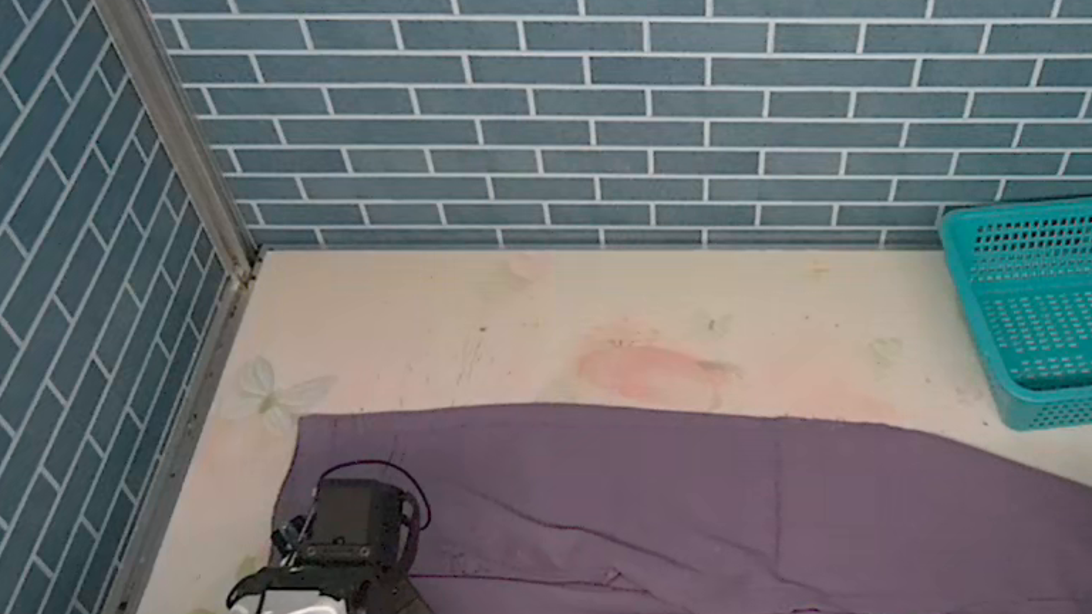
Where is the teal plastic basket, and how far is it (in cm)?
(1074, 309), 119.0 cm
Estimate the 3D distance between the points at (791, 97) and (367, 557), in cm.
64.3
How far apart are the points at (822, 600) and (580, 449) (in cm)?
28.6
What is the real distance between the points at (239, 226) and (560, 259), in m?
0.378
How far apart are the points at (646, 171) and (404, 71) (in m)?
0.280
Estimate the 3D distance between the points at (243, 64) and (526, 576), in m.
0.597
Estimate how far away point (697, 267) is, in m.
1.241
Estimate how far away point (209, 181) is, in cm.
115.8
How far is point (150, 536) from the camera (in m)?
1.042
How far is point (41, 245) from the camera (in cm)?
89.5
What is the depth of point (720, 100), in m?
1.104
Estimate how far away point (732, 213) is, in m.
1.237
